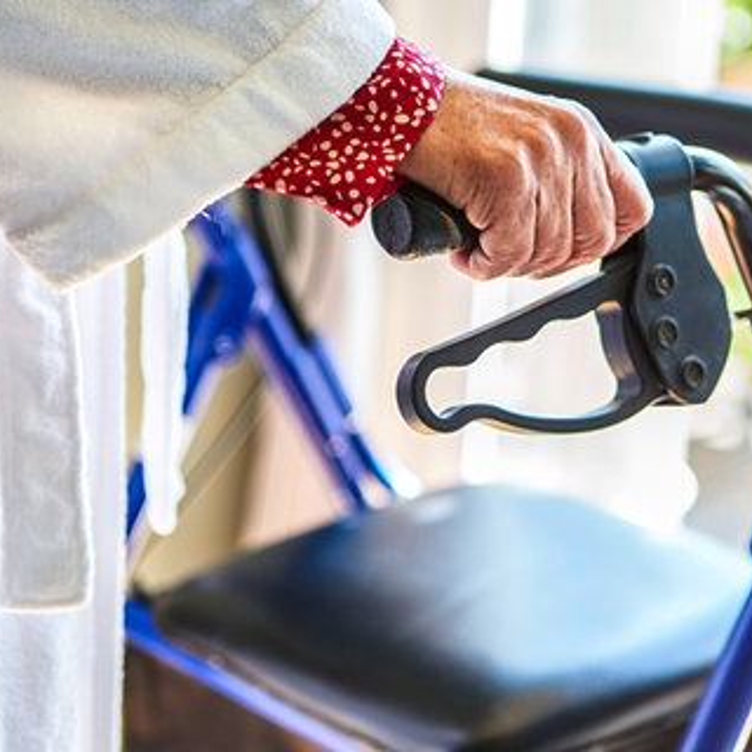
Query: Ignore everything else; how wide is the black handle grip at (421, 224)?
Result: Around 0.1 ft, I'd say.
